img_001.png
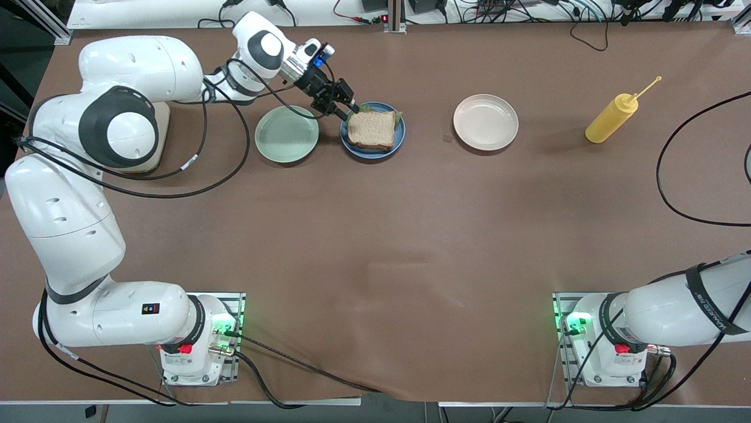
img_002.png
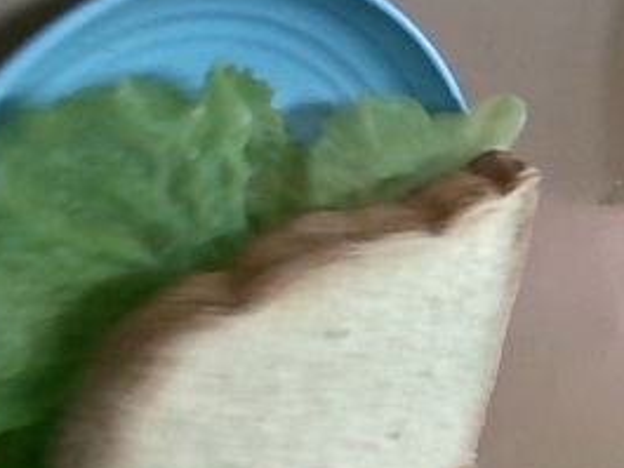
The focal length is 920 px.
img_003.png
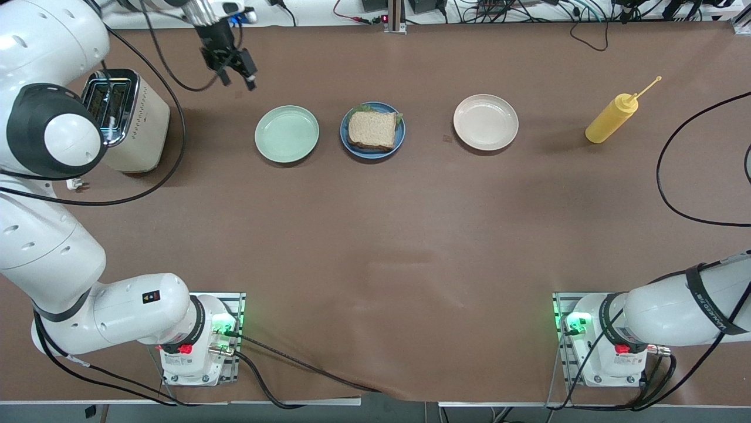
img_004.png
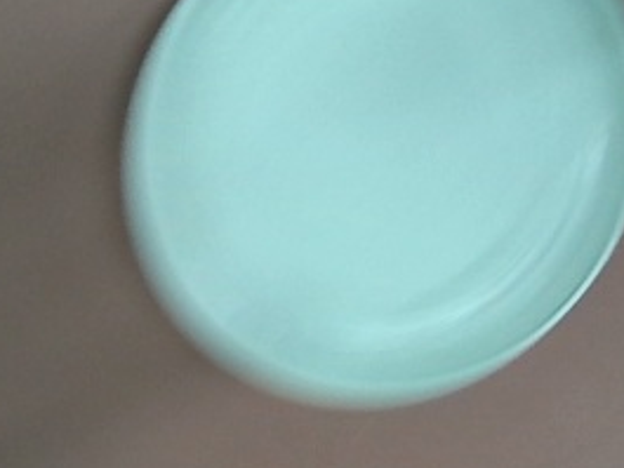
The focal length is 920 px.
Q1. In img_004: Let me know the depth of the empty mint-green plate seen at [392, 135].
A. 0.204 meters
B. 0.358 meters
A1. B.

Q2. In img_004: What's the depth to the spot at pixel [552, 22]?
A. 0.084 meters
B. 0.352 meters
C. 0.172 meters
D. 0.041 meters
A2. B.

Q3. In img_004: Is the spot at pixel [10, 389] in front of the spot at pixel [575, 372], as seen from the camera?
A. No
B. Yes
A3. B.

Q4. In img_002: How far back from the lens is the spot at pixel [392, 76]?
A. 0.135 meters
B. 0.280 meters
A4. B.

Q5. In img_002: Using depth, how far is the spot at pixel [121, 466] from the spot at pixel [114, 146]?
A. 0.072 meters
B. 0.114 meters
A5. A.

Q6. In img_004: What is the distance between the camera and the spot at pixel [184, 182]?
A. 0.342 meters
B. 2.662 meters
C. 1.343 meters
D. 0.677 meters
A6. A.

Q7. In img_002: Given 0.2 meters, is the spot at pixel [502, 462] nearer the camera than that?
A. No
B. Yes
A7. A.

